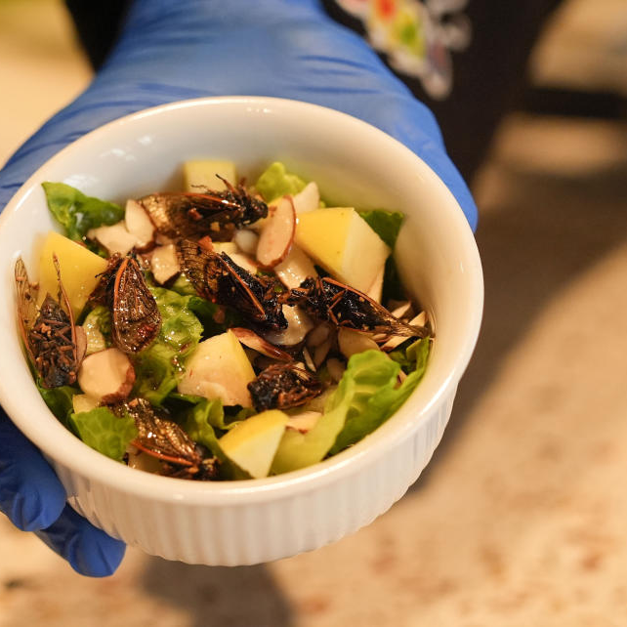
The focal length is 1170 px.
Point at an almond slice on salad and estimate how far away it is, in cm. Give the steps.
Location: (277, 233)
Edge pixels: (266, 267), (289, 196)
Apparent size = √((289 − 266)² + (267 − 196)²) = 75 px
Real size ≈ 1.7 cm
Distance from the camera = focal length × real size / apparent size = 1170 × 1.7 / 75 = 26.5 cm
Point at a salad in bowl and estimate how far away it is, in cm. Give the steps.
Location: (220, 323)
Edge pixels: (18, 314), (431, 335)
Apparent size = √((431 − 18)² + (335 − 314)²) = 414 px
Real size ≈ 8.9 cm
Distance from the camera = focal length × real size / apparent size = 1170 × 8.9 / 414 = 25.2 cm
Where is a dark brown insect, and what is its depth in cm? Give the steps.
Location: (349, 309)
Edge pixels: (292, 289), (429, 334)
Apparent size = √((429 − 292)² + (334 − 289)²) = 144 px
Real size ≈ 3.1 cm
Distance from the camera = focal length × real size / apparent size = 1170 × 3.1 / 144 = 25.2 cm
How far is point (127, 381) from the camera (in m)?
0.243
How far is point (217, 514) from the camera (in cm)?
22.0
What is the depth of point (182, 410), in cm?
24.8
